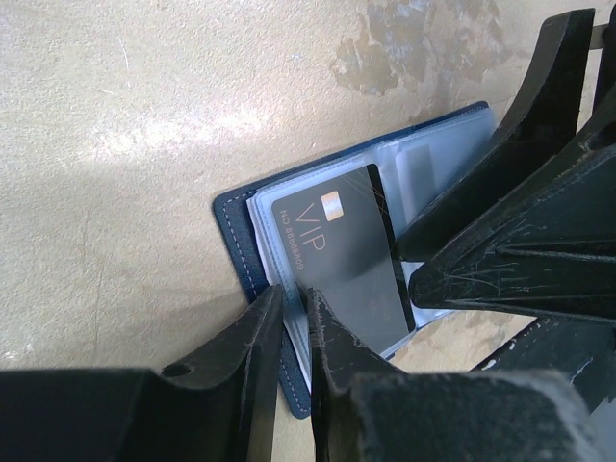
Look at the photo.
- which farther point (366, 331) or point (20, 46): Point (366, 331)
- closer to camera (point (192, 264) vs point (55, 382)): Point (55, 382)
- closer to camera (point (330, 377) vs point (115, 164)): Point (330, 377)
